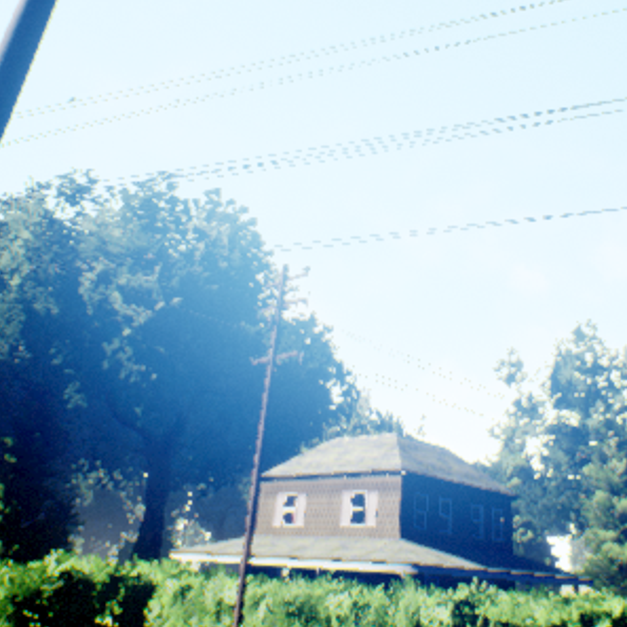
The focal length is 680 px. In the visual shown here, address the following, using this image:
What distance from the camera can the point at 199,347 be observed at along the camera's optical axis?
61.2m

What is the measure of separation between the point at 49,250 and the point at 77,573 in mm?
41798

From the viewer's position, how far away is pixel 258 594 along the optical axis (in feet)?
69.2

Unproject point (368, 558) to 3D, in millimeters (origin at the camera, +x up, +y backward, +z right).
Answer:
(-9907, -30820, 2511)

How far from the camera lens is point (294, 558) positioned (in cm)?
3379

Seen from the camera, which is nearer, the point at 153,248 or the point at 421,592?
the point at 421,592

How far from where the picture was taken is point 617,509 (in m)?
72.2

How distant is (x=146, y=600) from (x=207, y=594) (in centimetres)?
1521

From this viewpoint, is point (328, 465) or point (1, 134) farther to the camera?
point (328, 465)

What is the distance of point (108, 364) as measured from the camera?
59089 mm

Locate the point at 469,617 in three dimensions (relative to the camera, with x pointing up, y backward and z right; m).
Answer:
(-6.60, -16.46, 3.62)

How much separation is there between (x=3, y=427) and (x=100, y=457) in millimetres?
10441

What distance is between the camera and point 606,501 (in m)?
71.5

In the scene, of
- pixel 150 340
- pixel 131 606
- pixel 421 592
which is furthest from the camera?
pixel 150 340

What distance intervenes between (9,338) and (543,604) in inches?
2217

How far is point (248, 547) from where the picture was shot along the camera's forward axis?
19975 millimetres

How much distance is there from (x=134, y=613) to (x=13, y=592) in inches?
254

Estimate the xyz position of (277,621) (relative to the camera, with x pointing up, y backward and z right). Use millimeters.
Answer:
(-8111, -20575, -827)

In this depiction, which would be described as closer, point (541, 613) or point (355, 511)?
point (541, 613)

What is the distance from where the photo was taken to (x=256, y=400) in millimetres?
63149

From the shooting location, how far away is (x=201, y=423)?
70273 mm

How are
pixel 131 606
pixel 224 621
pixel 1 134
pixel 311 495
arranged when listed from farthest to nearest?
pixel 311 495
pixel 131 606
pixel 224 621
pixel 1 134

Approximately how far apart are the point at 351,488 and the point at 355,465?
3.72ft
